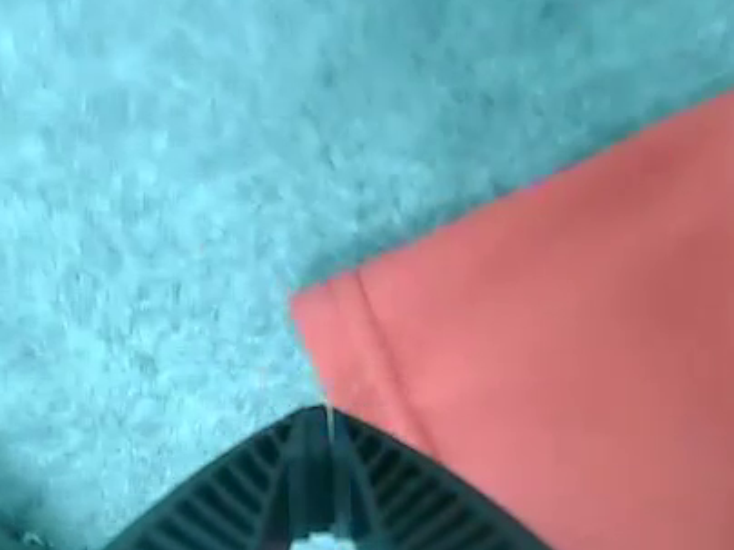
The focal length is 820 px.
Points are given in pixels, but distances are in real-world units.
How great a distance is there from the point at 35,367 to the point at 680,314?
0.155m

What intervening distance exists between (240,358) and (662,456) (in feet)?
0.336

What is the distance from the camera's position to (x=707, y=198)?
0.593ft

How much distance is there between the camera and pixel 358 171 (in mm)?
187

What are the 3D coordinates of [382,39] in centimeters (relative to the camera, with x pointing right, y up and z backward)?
(0.3, 5.1, -17.9)

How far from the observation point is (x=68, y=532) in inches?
8.54

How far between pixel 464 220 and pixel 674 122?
49mm

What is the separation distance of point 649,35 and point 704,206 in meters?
0.038

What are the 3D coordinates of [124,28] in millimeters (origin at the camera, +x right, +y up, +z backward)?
(-53, 54, -182)

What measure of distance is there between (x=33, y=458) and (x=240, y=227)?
0.273 feet

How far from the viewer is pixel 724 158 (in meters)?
0.178

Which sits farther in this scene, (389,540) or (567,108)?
(567,108)

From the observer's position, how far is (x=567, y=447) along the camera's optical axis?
7.42 inches

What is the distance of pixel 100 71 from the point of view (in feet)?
0.607

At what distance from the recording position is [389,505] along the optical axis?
10.9cm

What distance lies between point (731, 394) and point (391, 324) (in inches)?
3.12

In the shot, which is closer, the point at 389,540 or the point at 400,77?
the point at 389,540

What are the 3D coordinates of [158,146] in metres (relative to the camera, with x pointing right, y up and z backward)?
(-0.047, 0.029, -0.188)

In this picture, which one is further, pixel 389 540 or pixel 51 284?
pixel 51 284

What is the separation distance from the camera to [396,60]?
0.590 feet

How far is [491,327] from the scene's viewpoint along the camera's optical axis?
191 millimetres
